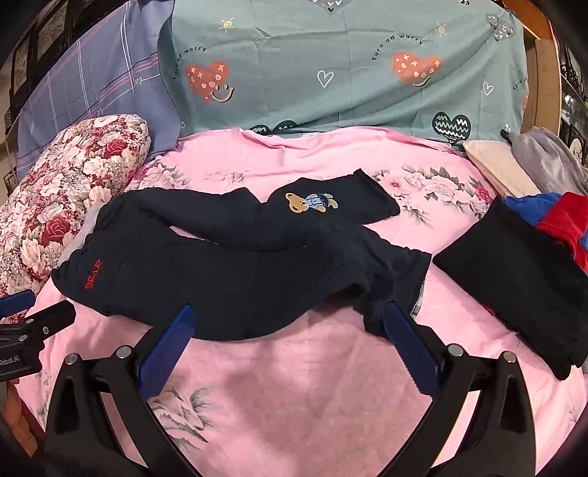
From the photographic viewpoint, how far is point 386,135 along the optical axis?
20.86 inches

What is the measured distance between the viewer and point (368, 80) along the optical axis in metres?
0.475

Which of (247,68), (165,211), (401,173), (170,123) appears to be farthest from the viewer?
(170,123)

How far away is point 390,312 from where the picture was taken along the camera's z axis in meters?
0.104

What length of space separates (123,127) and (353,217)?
2.164ft

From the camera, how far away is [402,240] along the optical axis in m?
0.297

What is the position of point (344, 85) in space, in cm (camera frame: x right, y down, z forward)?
(14.5, -41.5, 49.7)

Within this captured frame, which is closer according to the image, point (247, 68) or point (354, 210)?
point (354, 210)

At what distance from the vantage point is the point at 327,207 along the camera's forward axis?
34.8 centimetres

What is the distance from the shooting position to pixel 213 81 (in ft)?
1.697

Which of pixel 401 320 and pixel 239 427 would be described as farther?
pixel 239 427

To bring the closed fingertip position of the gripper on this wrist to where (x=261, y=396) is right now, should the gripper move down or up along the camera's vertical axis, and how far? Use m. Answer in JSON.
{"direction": "down", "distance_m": 0.094}

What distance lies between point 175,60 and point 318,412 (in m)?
0.856

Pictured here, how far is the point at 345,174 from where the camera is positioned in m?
0.434

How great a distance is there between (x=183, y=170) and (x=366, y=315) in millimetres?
524

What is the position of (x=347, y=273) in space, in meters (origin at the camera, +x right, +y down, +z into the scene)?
(0.042, 0.026, 0.164)

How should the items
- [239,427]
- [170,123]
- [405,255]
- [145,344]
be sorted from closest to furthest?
[145,344] < [239,427] < [405,255] < [170,123]

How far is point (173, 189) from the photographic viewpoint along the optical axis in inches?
15.79

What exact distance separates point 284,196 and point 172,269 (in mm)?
195

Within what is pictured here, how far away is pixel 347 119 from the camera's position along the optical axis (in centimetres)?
56.4

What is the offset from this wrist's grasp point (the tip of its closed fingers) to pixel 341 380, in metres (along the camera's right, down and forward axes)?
(0.042, 0.084, 0.033)

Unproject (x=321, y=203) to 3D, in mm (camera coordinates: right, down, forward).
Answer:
(47, -56, 351)

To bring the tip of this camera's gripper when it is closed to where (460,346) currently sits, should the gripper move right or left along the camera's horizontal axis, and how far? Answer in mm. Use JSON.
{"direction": "right", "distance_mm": 66}

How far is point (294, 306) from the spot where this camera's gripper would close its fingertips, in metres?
0.043

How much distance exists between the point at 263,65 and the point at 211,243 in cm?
51.2

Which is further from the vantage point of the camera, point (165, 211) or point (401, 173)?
point (401, 173)

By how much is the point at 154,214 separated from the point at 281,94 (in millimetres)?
465
